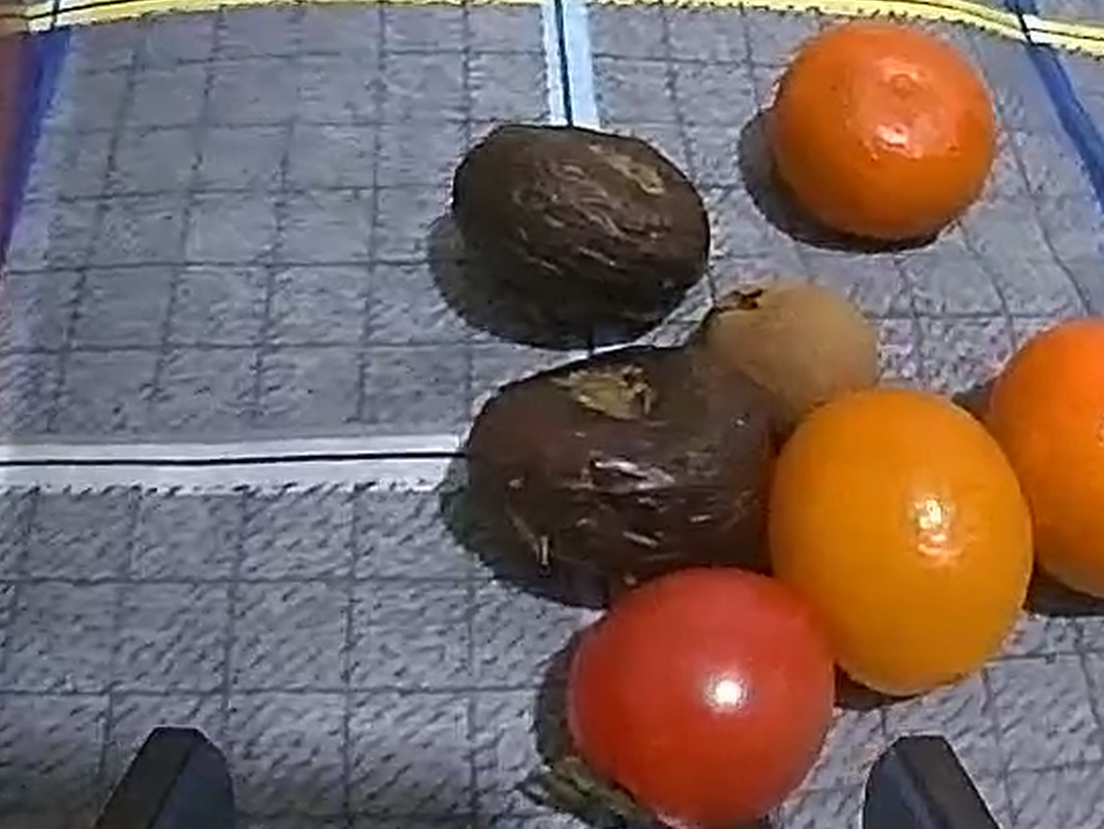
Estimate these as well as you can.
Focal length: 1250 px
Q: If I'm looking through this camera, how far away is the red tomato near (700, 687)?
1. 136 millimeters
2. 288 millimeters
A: 1
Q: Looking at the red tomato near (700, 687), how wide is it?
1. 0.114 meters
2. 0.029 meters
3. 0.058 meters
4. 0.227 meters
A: 2
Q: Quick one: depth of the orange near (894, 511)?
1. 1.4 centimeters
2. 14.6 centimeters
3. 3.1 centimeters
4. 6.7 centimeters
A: 2
